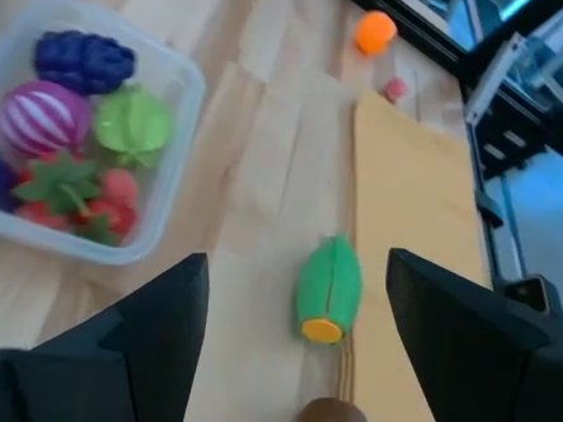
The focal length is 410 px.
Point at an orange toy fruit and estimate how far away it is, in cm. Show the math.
Position in the image: (376, 29)
Edges: (360, 23), (388, 43)
Apparent size = sqrt((388 - 360)^2 + (43 - 23)^2) = 34 px
Physical size ≈ 4.7 cm
Depth = focal length * physical size / apparent size = 410 * 4.7 / 34 = 56.7 cm
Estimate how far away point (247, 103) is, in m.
0.398
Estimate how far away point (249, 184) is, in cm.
35.0
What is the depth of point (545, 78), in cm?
258.7
